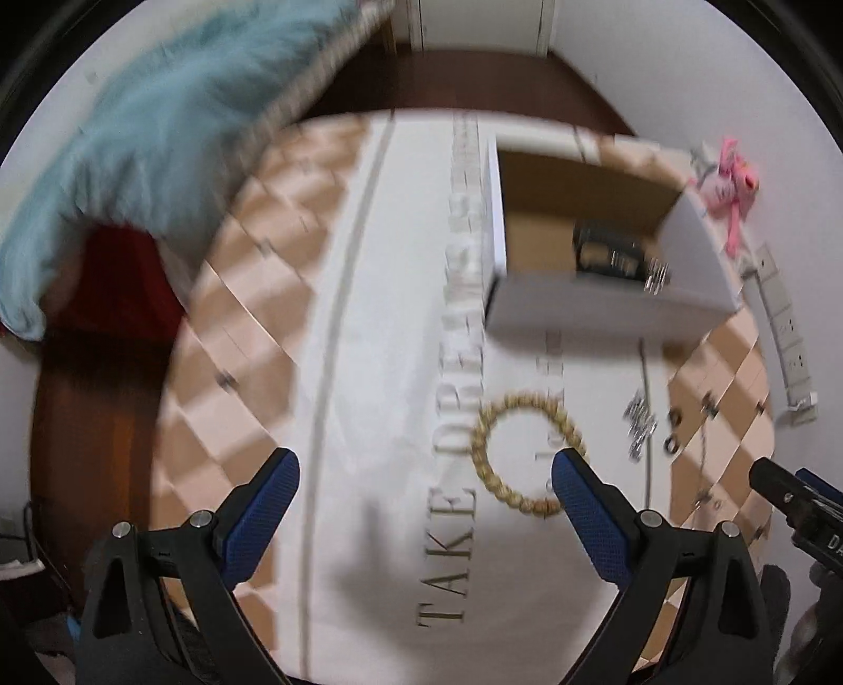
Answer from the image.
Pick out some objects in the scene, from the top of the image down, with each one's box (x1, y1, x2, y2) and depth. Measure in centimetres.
white cardboard box: [483, 136, 740, 341]; 22.4 cm
black plastic object: [573, 221, 649, 282]; 19.0 cm
silver metal clip: [644, 259, 671, 295]; 21.8 cm
silver metal clip: [623, 391, 658, 462]; 18.4 cm
beaded bracelet: [471, 393, 587, 518]; 19.3 cm

